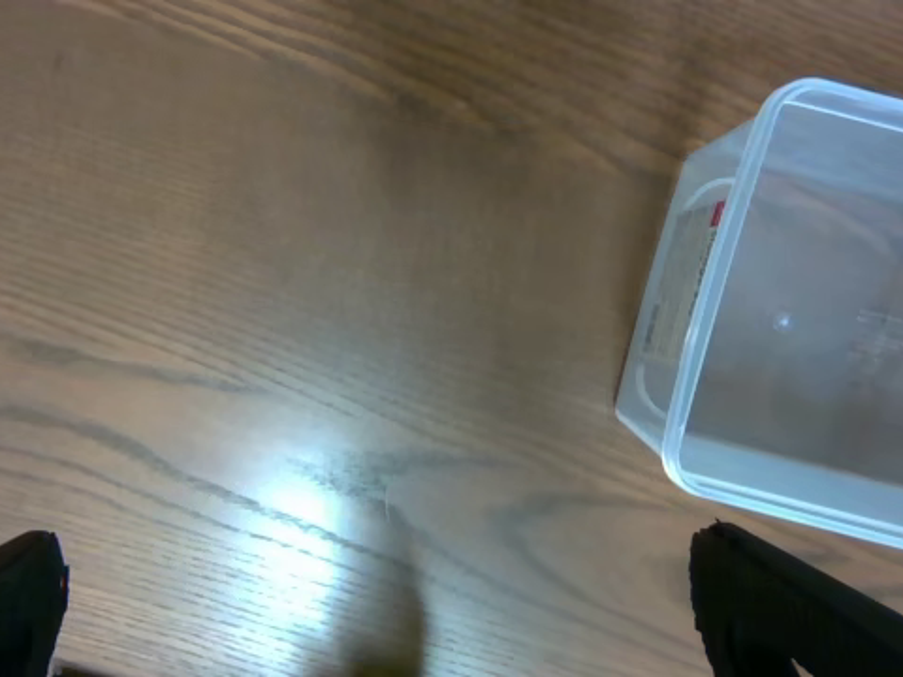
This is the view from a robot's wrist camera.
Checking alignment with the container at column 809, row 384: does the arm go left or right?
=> Right.
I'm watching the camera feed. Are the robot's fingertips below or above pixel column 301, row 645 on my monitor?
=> Above.
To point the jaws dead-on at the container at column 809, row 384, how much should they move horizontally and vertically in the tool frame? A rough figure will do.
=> Right 247 mm / down 112 mm.
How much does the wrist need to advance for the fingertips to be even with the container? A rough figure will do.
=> About 244 mm.
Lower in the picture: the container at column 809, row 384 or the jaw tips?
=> The jaw tips.
